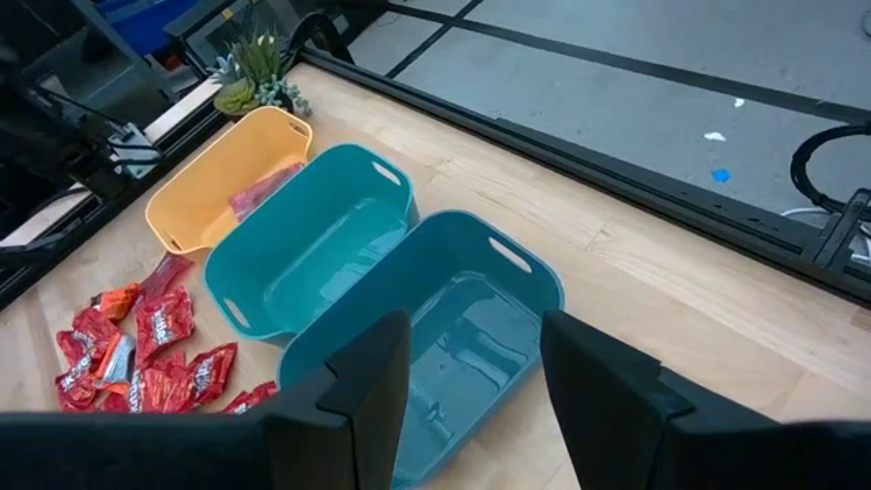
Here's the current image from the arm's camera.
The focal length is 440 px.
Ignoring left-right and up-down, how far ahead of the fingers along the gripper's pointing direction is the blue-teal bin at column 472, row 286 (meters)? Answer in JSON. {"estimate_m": 0.274}
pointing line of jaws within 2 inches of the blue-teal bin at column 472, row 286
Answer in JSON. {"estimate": false}
